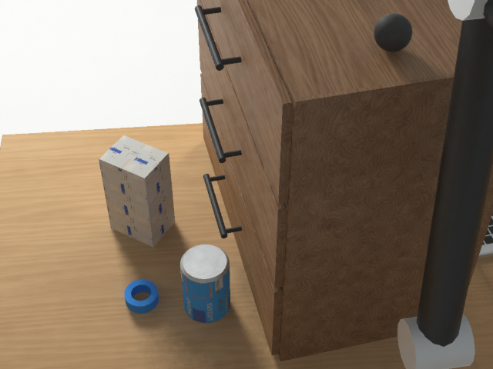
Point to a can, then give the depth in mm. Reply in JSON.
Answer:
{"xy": [206, 283], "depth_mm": 1182}

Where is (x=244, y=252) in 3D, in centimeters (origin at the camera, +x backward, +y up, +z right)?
(-129.5, -11.0, -0.3)

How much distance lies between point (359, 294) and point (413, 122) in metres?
0.32

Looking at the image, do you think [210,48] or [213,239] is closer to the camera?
[210,48]

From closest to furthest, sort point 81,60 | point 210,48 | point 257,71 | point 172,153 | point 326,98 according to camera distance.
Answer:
point 326,98 < point 257,71 < point 210,48 < point 172,153 < point 81,60

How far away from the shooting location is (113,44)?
308.1cm

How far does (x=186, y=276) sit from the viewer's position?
1189mm

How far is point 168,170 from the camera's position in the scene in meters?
1.31

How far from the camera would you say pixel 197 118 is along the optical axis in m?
2.78

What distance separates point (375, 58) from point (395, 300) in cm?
41.4

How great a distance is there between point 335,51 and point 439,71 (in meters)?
0.12

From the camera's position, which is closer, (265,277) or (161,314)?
(265,277)

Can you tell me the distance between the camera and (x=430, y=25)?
0.95 m

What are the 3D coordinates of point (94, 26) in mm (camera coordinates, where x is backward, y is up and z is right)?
(-3168, 622, -598)

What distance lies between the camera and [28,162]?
1513 millimetres

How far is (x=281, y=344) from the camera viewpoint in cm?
117.8

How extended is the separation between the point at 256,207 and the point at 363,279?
0.589 ft

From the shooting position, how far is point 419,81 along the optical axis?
87.8cm
